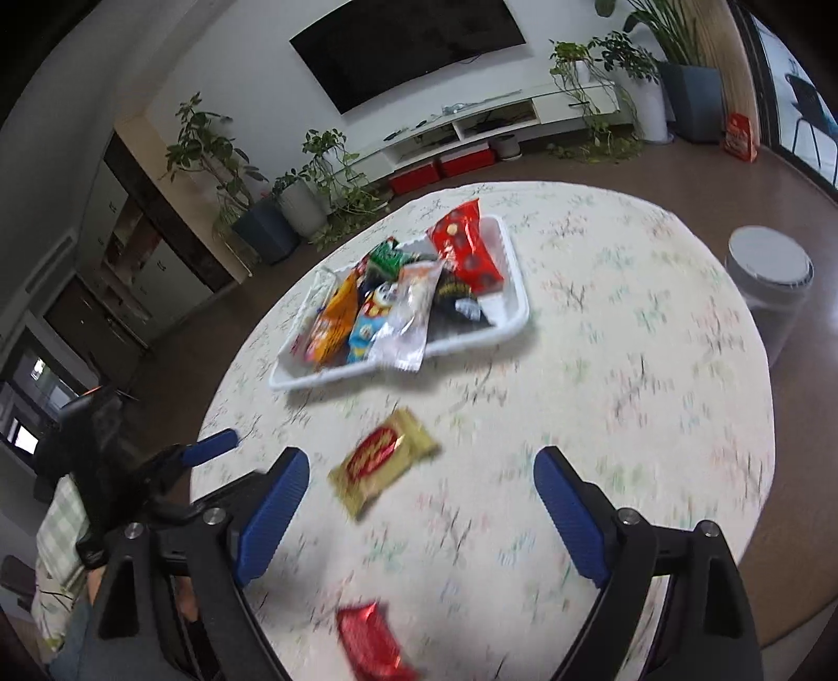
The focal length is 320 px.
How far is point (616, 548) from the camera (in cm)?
6.0
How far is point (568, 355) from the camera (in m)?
0.22
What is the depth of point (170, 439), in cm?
168.3
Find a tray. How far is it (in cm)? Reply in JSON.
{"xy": [286, 379], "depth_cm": 32.7}
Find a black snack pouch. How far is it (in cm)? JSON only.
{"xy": [455, 299], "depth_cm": 26.2}
